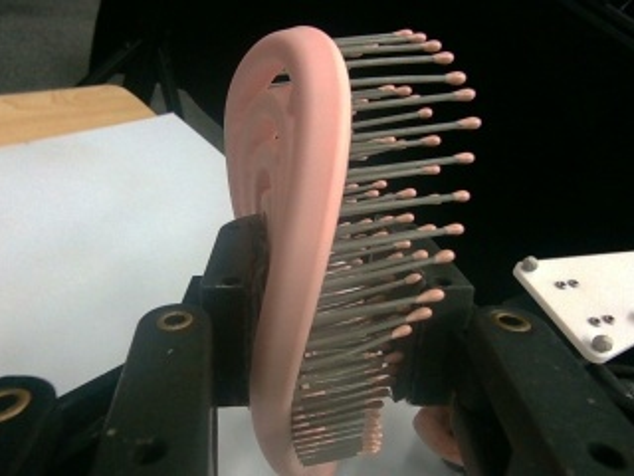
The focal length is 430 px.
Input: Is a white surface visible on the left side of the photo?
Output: Yes, it is.
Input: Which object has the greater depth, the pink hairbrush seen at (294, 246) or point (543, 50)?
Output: Point (543, 50)
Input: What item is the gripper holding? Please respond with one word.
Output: Hairbrush
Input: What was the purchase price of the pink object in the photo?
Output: Cannot be determined from the photo.
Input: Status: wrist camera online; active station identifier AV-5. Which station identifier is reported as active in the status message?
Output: The active station identifier is AV-5.
